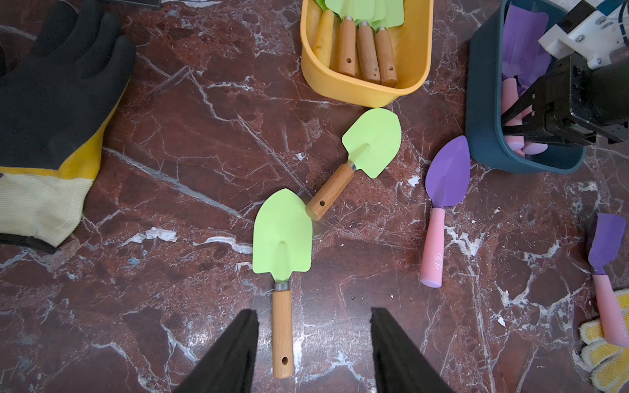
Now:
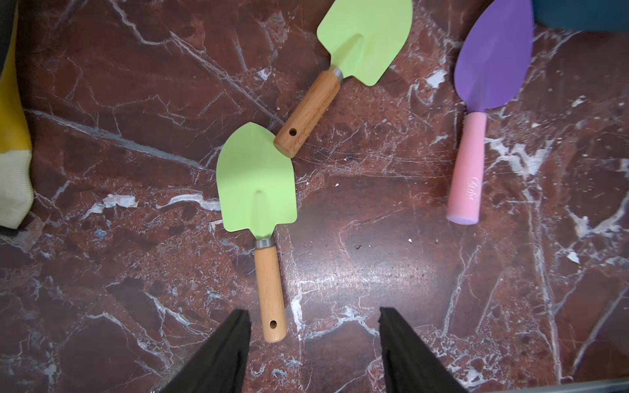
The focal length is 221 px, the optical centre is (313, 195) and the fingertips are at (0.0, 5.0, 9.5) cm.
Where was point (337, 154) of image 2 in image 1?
[345, 221]
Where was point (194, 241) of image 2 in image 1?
[219, 278]
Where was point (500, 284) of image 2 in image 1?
[454, 340]
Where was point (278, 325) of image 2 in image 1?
[289, 361]
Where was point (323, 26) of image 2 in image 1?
[347, 134]
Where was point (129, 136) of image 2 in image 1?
[185, 182]
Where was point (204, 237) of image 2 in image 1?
[229, 276]
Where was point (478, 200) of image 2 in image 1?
[441, 270]
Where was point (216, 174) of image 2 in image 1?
[254, 224]
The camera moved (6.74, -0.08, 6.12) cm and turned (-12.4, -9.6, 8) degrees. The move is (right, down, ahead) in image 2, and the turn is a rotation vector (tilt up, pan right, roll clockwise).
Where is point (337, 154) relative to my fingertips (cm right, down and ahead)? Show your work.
In image 1: (345, 221)
Lens distortion: small
With the camera's turn undone = (345, 221) rotated by (12.4, 9.6, -8) degrees = (384, 166)
Shift in x = 384 - 337 = 47 px
Pixels from centre = 384 - 313 = 71 px
Depth = (focal length * move right - pixels from centre * move ahead) / shift = (221 * 6.74 - 71 * 6.12) / 47 = (1489.54 - 434.52) / 47 = 1055.02 / 47 = 22.4 cm
Right of the camera: about 2.5 cm
Down from the camera: about -4.0 cm
From the fingertips = (right, down, depth) - fingertips = (2.5, -4.0, 22.4) - (0.0, 5.0, 9.5) = (2.5, -9.0, 12.9) cm
Would the fingertips close on that exact spot? no
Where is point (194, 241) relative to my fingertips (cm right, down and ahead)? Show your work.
In image 1: (219, 278)
Lens distortion: small
With the camera's turn undone = (219, 278) rotated by (12.4, 9.6, -8) degrees = (272, 233)
Shift in x = 272 - 194 = 78 px
Pixels from centre = 272 - 313 = -41 px
Depth = (focal length * move right - pixels from centre * move ahead) / shift = (221 * 6.74 - (-41) * 6.12) / 78 = (1489.54 - (-250.92)) / 78 = 1740.46 / 78 = 22.3 cm
Right of the camera: about -12.0 cm
Down from the camera: about 4.4 cm
From the fingertips = (right, down, depth) - fingertips = (-12.0, 4.4, 22.3) - (0.0, 5.0, 9.5) = (-12.0, -0.6, 12.8) cm
Would the fingertips close on that exact spot? no
